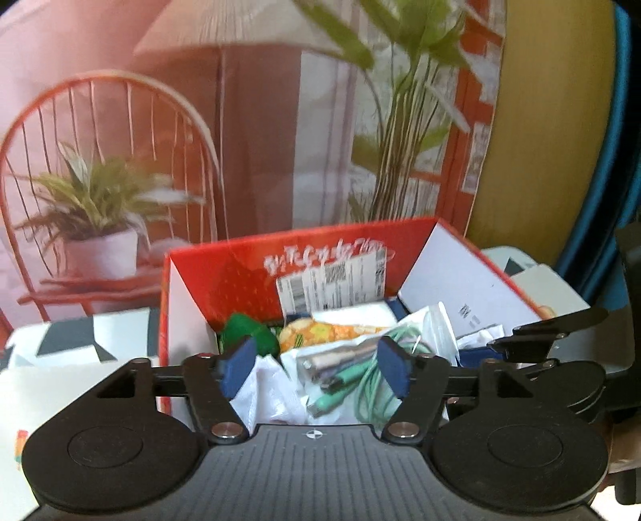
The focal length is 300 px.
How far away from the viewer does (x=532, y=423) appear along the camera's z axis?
0.051m

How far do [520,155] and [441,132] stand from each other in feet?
0.704

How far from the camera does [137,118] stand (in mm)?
309

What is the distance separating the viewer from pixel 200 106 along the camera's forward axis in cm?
33.3

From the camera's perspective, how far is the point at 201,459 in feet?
0.163

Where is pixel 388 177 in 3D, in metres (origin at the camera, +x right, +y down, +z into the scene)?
(0.128, -0.164, 0.491)

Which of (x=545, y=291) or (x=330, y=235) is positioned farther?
(x=545, y=291)

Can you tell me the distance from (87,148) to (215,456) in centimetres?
44.3

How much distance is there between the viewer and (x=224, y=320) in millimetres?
314

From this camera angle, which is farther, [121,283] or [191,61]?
[121,283]

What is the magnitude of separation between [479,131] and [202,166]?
1.659 feet

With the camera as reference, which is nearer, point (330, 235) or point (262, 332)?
point (262, 332)

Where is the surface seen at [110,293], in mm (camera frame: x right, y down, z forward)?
(-369, 41, 448)

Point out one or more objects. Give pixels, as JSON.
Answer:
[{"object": "green plush", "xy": [245, 330]}]

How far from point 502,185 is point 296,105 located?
471mm

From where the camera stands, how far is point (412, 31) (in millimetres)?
332

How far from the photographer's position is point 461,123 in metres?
0.455

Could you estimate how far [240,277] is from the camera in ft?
0.959
